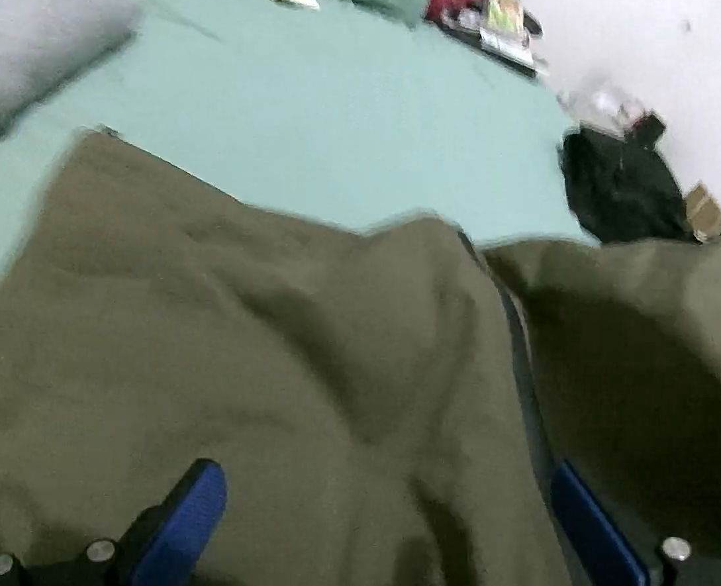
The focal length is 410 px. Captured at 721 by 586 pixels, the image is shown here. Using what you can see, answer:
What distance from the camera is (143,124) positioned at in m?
0.303

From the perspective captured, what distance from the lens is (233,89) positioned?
1.265 ft

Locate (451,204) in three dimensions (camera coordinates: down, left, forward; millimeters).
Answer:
(-92, -92, 404)

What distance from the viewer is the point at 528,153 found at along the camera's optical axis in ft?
2.064

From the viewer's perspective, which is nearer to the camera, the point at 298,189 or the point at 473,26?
the point at 298,189

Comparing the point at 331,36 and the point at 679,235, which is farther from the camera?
the point at 331,36

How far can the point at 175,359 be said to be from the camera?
0.178 metres

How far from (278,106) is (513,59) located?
42.73 inches

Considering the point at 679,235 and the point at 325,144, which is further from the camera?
the point at 679,235

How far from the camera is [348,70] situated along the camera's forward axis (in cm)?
52.9

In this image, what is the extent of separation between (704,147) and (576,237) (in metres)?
2.292

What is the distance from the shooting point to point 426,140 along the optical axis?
1.561ft

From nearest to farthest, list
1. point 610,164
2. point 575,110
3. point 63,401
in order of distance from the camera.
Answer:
point 63,401 → point 610,164 → point 575,110

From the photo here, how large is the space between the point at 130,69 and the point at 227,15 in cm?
28.2

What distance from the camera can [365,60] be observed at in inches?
23.09

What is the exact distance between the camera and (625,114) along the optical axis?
6.281 feet

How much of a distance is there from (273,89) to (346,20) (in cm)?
47.5

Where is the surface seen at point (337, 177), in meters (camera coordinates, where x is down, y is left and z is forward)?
(-0.103, 0.021, 0.352)

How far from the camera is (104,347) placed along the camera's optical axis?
0.543ft

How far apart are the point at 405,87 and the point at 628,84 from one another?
2289mm

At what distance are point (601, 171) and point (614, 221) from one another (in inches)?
4.43

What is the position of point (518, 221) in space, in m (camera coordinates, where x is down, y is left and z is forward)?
(-0.088, -0.184, 0.452)

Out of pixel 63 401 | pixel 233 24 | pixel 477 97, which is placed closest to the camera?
pixel 63 401
